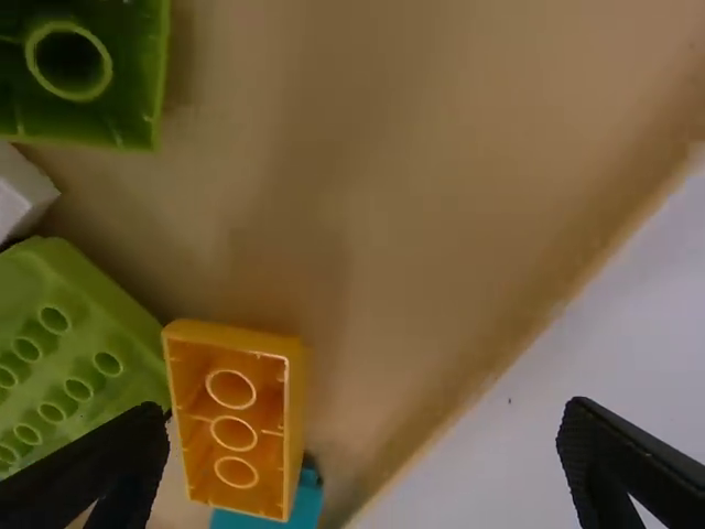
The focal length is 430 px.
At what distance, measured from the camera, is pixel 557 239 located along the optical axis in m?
0.101

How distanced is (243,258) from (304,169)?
1.23 inches

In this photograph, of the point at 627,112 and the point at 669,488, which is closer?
the point at 669,488

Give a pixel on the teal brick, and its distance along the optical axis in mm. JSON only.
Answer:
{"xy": [311, 507], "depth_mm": 138}

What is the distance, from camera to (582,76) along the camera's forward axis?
0.085 meters

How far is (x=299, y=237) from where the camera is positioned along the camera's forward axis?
112mm

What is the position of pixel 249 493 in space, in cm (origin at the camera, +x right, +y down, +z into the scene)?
(-3.4, 6.7, 12.8)

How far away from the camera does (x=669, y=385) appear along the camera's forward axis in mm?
116

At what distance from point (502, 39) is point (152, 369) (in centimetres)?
11.7

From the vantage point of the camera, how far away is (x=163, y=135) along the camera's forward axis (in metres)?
0.104

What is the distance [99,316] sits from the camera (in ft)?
0.362

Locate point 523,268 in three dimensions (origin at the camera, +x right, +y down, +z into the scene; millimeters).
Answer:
(40, 0, 106)

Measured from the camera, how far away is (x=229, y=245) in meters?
0.115

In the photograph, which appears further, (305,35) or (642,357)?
(642,357)

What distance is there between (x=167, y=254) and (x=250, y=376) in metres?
0.042

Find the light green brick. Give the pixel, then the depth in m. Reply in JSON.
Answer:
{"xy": [76, 346], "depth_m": 0.113}

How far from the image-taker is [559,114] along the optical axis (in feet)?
0.292

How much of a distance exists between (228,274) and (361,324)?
0.040 metres

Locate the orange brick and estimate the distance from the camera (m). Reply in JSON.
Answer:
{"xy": [295, 435], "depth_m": 0.120}

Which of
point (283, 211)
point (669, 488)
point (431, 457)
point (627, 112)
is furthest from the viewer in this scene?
point (431, 457)
